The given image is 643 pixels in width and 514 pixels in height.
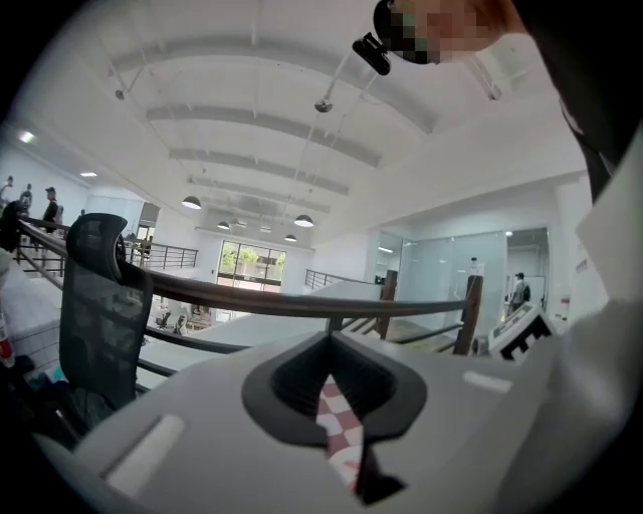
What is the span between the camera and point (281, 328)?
1882mm

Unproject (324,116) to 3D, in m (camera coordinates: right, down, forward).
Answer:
(-0.019, -2.551, 2.182)

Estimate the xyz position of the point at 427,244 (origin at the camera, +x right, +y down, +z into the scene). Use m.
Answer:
(2.854, -0.341, 3.759)

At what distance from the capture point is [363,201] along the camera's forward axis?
12.412 feet

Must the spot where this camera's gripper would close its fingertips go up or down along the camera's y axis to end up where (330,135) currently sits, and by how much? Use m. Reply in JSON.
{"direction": "up", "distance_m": 2.557}

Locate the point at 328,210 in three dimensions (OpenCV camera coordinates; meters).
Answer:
(0.113, -1.759, 5.593)

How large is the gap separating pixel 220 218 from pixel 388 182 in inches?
240.09

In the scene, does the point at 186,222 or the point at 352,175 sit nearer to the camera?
the point at 352,175

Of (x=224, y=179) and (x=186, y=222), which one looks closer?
(x=224, y=179)

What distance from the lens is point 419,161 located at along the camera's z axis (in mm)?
2177

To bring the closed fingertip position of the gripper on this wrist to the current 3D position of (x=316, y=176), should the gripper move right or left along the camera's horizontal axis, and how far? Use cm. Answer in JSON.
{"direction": "left", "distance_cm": 23.9}

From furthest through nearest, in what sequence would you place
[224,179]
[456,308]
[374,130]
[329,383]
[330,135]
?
[224,179], [330,135], [374,130], [456,308], [329,383]

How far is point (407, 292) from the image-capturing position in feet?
13.293

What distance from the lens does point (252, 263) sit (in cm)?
563.6

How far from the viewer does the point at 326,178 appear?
13.444 feet

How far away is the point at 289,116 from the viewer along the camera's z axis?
7.366ft

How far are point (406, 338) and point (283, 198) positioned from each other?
5372mm

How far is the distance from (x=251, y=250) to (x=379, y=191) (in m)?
4.983

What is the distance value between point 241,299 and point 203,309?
21.030 ft

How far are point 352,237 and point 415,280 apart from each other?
2.210 m

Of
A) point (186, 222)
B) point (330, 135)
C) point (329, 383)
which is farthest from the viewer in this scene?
point (186, 222)

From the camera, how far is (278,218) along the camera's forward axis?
5.874 meters

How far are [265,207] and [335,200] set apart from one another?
2.739 m

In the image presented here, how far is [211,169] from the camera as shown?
11.548ft

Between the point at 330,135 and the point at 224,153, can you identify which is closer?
the point at 330,135

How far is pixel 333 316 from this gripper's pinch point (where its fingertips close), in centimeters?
50.4

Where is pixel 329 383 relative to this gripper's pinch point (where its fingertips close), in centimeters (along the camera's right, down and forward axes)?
(0.6, 39.0, 32.5)
